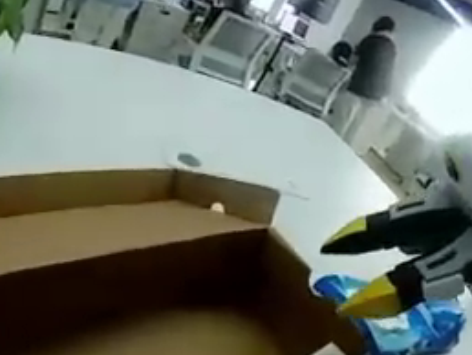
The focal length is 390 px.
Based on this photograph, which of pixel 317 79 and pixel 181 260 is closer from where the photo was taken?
pixel 181 260

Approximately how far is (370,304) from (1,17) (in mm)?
563

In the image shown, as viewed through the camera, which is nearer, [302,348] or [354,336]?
[354,336]

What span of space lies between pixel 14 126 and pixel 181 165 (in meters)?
0.260

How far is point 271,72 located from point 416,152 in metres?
1.840

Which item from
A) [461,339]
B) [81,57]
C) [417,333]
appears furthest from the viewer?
[81,57]

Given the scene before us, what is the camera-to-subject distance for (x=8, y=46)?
0.753 m

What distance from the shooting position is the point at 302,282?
1.115 feet

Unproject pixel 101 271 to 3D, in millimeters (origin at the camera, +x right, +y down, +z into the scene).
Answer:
(-93, 63, 248)

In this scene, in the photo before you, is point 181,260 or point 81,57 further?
point 81,57

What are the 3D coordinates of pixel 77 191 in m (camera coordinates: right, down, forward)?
(-0.161, 0.010, 0.372)

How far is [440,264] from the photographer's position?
243 mm

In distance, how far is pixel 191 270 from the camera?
32.0 centimetres

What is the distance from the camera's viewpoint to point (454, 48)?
14.014 ft

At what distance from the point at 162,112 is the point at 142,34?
7.776 feet

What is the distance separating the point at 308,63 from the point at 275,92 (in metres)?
0.403

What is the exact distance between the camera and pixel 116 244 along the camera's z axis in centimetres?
26.5

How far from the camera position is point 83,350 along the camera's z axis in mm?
257

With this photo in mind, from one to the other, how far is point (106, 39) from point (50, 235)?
106.14 inches

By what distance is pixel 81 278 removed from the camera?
0.238 metres

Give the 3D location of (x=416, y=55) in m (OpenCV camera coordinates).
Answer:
(2.435, -1.758, 4.681)

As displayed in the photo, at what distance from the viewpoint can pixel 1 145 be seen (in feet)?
1.429

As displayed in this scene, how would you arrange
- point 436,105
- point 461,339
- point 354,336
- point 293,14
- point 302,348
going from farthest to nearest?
point 436,105 → point 293,14 → point 461,339 → point 302,348 → point 354,336
